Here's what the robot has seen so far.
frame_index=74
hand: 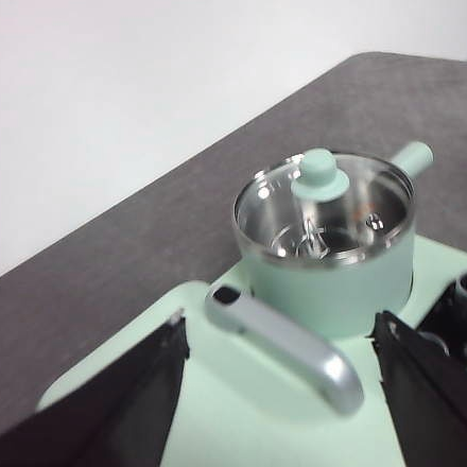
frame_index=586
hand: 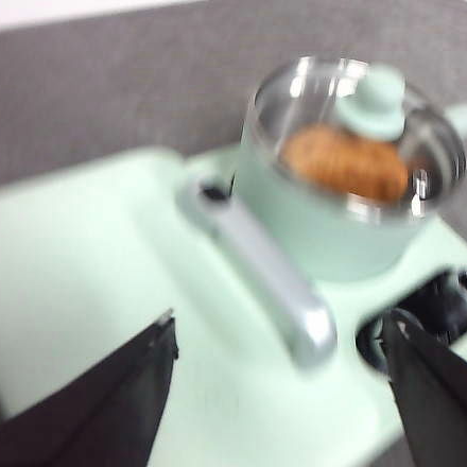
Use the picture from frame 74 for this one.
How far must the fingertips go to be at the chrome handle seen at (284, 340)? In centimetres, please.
21.4 cm
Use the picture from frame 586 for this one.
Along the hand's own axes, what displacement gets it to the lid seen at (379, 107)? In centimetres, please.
6.2 cm to the right; 2.7 cm up; 20.9 cm forward
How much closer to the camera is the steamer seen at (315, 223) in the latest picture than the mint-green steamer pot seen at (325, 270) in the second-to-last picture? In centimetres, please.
5.8 cm
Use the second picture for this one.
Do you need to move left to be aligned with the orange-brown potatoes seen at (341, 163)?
no
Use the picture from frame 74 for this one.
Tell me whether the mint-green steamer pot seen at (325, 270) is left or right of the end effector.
right
